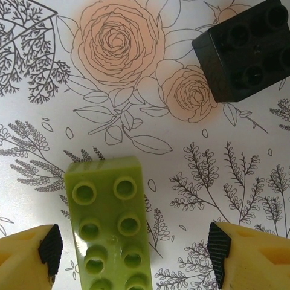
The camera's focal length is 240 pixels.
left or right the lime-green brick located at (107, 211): left
